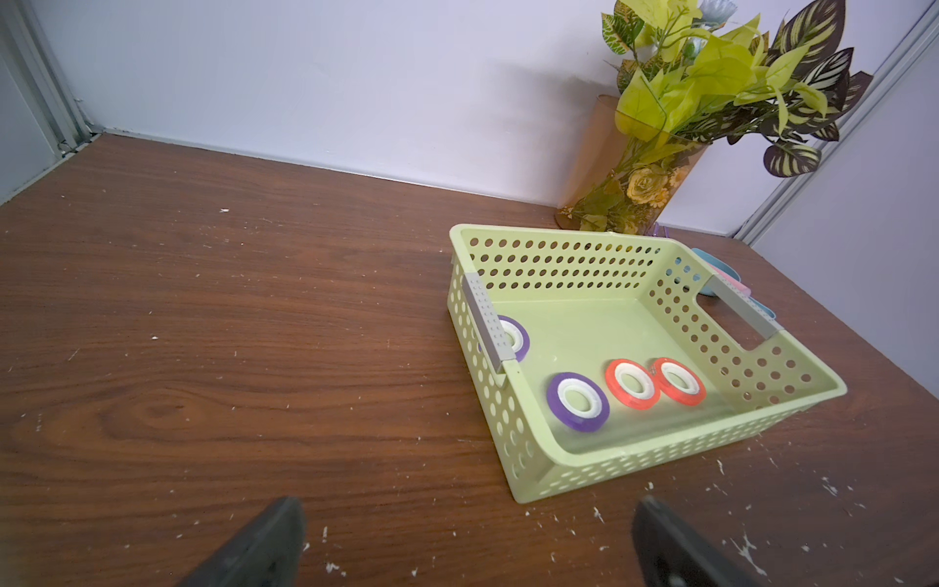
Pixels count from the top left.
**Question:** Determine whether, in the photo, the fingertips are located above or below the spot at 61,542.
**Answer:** In the photo, the fingertips are above the spot at 61,542.

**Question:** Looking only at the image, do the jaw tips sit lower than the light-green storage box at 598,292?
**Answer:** Yes.

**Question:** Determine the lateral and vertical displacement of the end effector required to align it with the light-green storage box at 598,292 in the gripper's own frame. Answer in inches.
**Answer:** You'd move 6.4 inches right and 2.9 inches down.

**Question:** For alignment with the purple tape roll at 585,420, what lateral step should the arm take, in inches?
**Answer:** Maybe 3.8 inches right.

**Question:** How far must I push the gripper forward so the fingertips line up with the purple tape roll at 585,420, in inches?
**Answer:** 5.8 inches.

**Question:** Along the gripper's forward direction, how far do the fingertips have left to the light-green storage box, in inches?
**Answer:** The light-green storage box: 12.7 inches.

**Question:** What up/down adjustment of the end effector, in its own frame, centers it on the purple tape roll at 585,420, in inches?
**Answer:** Shift 4.3 inches down.

